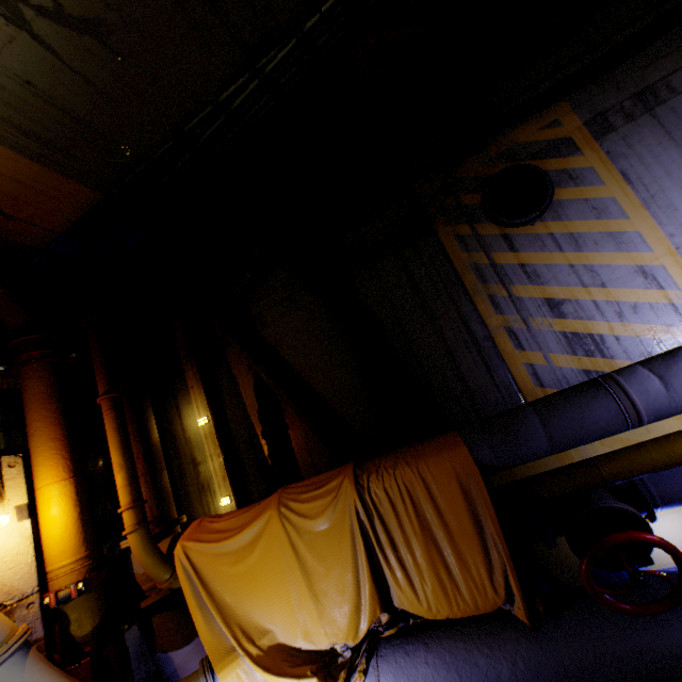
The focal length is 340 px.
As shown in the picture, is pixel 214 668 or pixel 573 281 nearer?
pixel 214 668

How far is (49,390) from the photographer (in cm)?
457

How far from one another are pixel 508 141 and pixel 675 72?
1781 millimetres

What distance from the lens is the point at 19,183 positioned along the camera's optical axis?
433 cm

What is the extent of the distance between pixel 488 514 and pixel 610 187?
13.1ft

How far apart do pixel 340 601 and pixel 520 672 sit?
5.30 ft

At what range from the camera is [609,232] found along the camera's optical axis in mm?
4008

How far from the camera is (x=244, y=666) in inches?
134

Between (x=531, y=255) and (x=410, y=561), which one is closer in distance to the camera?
(x=410, y=561)

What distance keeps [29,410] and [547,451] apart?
606 cm

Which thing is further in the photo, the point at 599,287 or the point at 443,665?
the point at 599,287

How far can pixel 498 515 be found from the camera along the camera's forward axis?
321cm

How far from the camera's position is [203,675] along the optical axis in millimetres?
3312

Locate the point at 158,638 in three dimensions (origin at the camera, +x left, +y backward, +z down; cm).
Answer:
(229, -427, 373)

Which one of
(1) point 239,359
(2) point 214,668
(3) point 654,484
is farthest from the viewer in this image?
(1) point 239,359

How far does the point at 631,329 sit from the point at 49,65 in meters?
6.70

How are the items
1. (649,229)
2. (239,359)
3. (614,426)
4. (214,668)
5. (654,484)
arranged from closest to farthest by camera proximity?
(614,426), (654,484), (214,668), (649,229), (239,359)

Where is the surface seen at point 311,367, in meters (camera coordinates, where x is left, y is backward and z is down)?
(0.45, -5.29, 0.40)

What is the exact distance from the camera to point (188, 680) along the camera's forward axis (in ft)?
11.0

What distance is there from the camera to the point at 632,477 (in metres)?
2.87

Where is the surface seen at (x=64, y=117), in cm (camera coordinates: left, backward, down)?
(312, -385, -252)

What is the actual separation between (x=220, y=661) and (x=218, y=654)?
0.06m

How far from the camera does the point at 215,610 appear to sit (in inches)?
145
